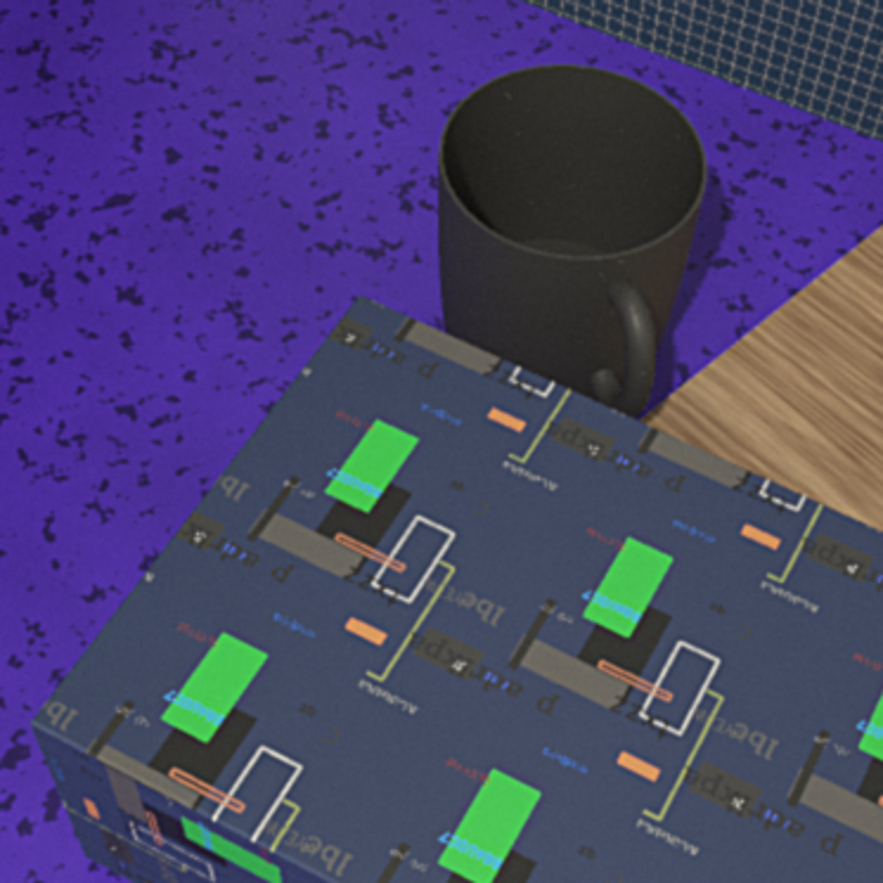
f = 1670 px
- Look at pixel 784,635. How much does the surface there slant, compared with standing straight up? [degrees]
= 90
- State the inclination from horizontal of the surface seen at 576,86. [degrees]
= 90
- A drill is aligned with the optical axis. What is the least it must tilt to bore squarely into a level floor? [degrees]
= 36
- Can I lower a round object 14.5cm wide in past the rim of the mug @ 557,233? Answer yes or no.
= no
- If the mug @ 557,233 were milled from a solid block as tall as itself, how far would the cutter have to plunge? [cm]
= 8.3
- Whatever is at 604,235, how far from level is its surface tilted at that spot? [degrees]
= 84
